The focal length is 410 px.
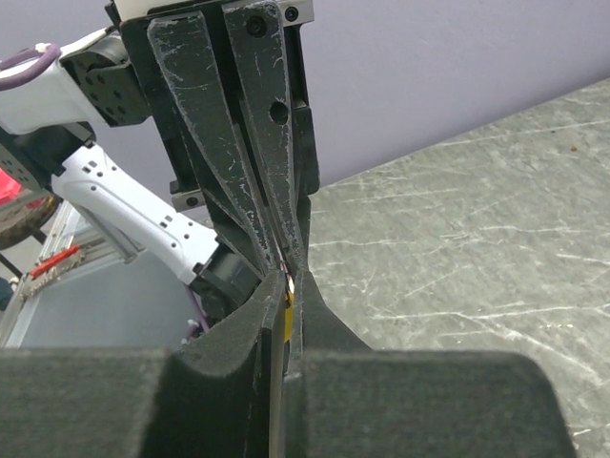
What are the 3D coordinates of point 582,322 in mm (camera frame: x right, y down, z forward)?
(307, 104, 451)

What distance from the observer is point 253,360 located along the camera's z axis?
0.233 feet

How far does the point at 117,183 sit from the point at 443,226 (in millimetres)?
448

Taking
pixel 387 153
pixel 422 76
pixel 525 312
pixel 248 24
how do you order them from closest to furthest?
pixel 248 24 < pixel 525 312 < pixel 422 76 < pixel 387 153

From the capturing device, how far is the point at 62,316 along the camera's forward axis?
30.36 inches

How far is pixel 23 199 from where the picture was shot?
120.5 cm

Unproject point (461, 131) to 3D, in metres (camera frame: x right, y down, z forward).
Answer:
(0.305, -0.190, 0.801)

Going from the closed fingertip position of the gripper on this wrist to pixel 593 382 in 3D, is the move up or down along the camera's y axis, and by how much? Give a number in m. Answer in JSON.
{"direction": "down", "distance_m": 0.135}

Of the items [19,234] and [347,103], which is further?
[19,234]

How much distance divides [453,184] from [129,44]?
1.960 feet

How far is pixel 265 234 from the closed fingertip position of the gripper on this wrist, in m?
0.021

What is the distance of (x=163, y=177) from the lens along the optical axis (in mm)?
755

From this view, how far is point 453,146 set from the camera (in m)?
0.738

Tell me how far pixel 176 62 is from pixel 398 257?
1.628ft

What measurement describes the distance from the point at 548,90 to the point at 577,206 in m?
0.332

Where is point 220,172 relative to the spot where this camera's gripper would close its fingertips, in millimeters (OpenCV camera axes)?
(-28, -40, 12)

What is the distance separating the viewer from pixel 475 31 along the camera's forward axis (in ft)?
2.230

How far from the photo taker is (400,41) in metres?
0.669

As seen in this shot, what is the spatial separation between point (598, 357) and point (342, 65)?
1.751 feet

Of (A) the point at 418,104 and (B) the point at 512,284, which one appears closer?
(B) the point at 512,284

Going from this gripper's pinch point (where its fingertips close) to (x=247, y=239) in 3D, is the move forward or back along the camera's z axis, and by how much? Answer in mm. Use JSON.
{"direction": "forward", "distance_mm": 43}

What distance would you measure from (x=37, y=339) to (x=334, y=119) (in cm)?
66.9

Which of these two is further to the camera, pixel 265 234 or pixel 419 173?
pixel 419 173

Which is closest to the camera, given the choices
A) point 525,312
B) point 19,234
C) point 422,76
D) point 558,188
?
point 525,312

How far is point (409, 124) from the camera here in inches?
30.39

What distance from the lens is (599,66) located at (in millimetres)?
762

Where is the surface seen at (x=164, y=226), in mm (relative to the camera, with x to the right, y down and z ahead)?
(-165, -3, 486)
